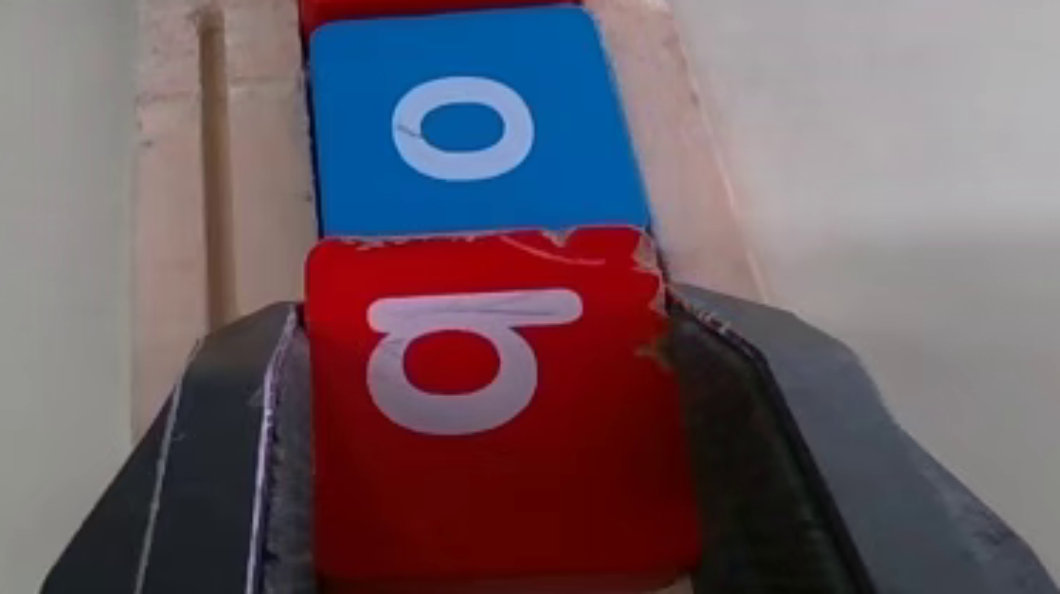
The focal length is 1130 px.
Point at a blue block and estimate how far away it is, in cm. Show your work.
Pixel: (456, 120)
Endpoints: (316, 133), (620, 114)
Size in pixels = sqrt((620 - 316)^2 + (133 - 114)^2) = 305 px
True size ≈ 2.9 cm
Distance from the camera = focal length * true size / size in pixels = 1130 * 2.9 / 305 = 10.7 cm
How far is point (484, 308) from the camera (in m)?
0.093
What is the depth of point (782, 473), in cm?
6.9
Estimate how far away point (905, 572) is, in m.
0.061
